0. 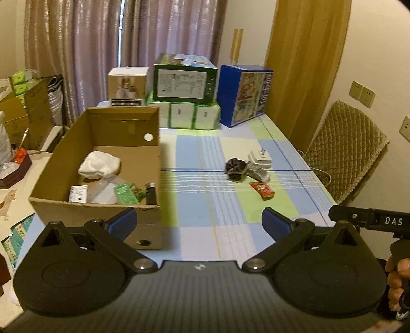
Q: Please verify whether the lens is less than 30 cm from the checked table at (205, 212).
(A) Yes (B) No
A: B
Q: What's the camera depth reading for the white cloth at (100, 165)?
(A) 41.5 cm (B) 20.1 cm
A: A
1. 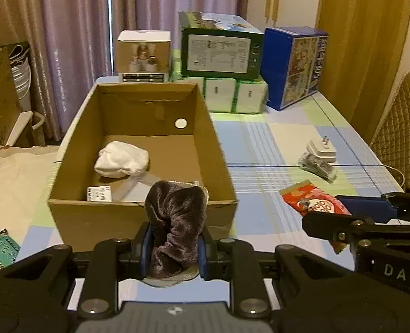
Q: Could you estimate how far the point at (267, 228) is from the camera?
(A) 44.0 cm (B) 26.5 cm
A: A
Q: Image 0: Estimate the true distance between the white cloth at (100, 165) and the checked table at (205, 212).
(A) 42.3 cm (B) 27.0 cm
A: B
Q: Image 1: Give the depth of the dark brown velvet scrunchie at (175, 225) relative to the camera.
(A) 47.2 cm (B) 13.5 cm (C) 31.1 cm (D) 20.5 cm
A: B
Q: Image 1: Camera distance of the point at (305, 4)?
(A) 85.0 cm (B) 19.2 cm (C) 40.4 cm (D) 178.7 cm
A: A
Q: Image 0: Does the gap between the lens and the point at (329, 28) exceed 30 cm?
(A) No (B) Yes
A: B
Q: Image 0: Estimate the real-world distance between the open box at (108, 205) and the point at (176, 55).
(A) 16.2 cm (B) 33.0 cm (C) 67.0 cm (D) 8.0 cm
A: C
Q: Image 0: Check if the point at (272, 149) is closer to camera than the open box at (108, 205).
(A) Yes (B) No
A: B
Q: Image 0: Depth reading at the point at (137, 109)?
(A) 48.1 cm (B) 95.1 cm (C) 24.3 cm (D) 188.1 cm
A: A
